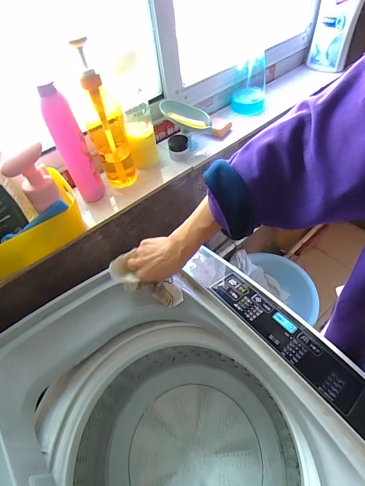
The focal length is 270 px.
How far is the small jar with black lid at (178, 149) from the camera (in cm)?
56.7
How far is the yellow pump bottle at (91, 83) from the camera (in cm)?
46.8
